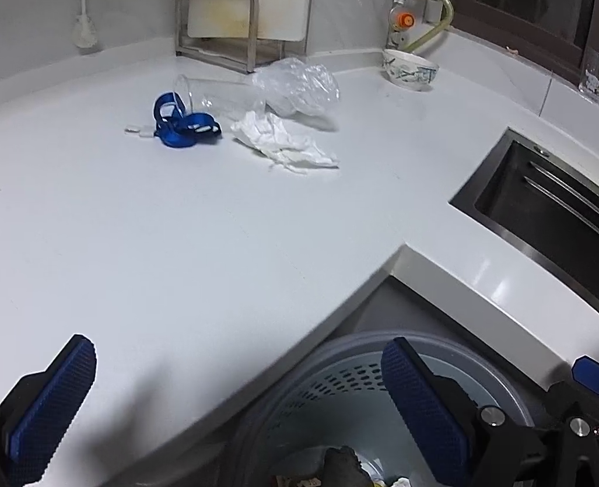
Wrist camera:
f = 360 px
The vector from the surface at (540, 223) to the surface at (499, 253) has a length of 42 centimeters.
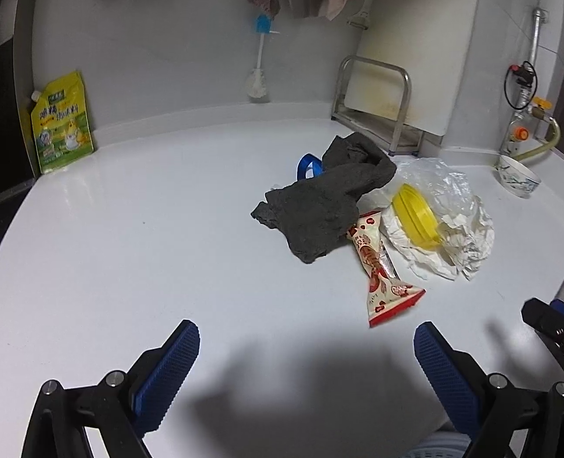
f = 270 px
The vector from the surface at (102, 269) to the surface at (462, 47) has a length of 56 centimeters.
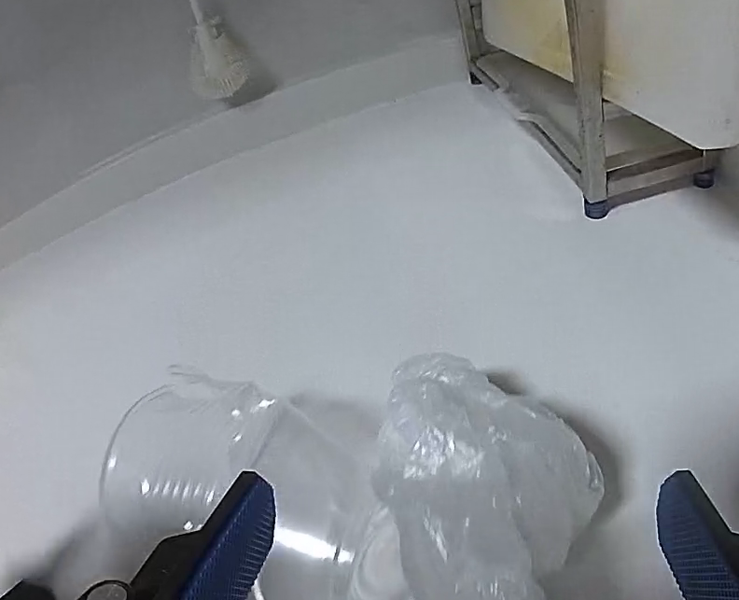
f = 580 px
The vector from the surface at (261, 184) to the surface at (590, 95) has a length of 25 centimeters.
